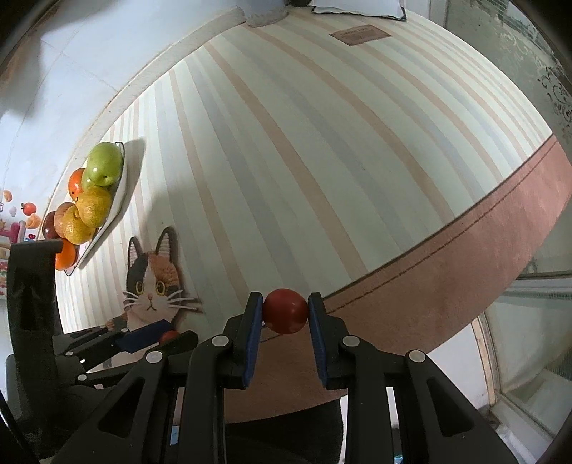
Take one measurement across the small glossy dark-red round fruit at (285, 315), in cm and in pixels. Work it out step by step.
Actual size ≈ 2.6 cm
Edge pixels: (285, 288), (285, 334)
Size in the image = 334 − 288 = 46 px
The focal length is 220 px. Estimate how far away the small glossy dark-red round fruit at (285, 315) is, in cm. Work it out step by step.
Depth = focal length × actual size ÷ size in the image = 220 × 2.6 ÷ 46 = 12.4 cm
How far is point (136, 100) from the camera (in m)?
0.309
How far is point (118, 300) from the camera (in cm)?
22.4
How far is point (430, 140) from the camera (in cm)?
14.5
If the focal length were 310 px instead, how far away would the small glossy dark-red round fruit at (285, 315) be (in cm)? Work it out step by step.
Depth = focal length × actual size ÷ size in the image = 310 × 2.6 ÷ 46 = 17.5 cm
